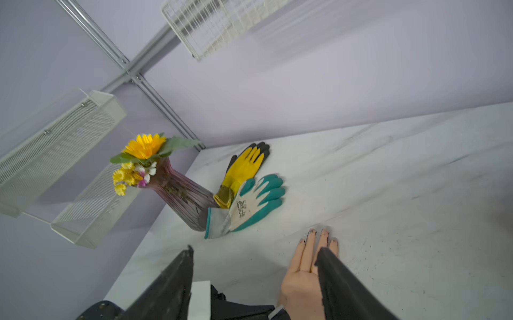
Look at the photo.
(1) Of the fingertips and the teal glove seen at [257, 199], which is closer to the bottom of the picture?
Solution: The fingertips.
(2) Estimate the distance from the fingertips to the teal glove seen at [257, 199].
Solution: ~343mm.
